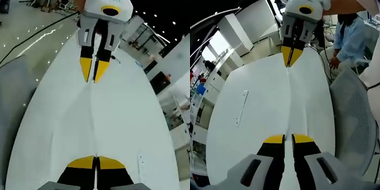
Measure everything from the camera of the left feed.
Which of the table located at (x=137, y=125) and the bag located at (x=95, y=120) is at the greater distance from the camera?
The table
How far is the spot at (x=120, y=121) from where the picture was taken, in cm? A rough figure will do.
Approximately 60 cm
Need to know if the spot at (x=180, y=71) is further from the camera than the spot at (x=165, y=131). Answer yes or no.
Yes
